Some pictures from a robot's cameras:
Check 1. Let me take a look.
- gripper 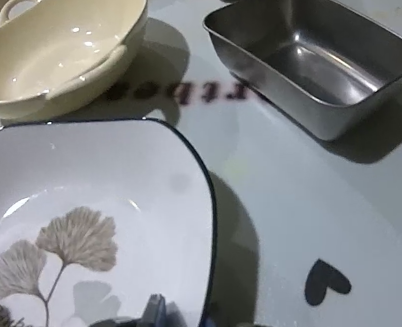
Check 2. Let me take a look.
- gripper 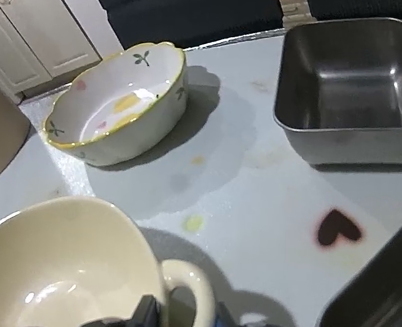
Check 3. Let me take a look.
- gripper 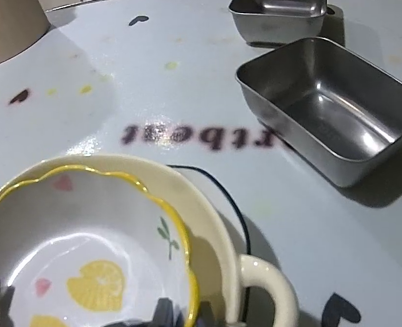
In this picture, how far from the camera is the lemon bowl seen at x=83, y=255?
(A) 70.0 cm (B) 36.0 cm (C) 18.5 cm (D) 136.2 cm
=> C
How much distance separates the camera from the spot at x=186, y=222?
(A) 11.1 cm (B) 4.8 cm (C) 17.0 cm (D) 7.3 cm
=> C
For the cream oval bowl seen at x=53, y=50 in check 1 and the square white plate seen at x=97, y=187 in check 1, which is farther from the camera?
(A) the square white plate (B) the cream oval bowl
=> B
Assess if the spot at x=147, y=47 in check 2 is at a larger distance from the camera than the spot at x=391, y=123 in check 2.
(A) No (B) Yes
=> B
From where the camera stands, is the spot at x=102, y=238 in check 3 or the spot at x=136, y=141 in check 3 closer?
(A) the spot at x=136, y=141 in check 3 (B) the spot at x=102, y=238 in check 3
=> B
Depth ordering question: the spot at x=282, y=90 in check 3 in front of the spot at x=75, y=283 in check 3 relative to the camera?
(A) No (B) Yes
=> A
